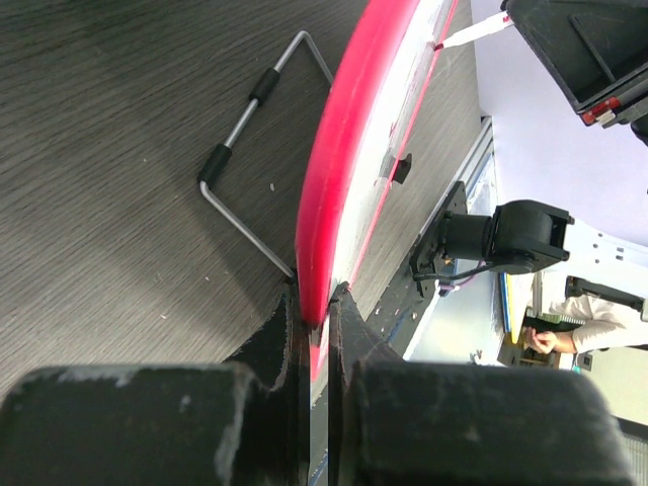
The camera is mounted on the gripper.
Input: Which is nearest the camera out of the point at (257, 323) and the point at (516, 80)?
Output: the point at (257, 323)
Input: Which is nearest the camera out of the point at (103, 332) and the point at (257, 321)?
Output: the point at (103, 332)
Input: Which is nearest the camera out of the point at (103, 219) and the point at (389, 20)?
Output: the point at (389, 20)
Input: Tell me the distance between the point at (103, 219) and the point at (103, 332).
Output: 56 mm
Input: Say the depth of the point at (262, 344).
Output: 89 mm
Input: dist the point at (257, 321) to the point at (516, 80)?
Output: 614 mm
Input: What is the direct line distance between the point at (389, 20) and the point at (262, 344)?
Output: 74 mm
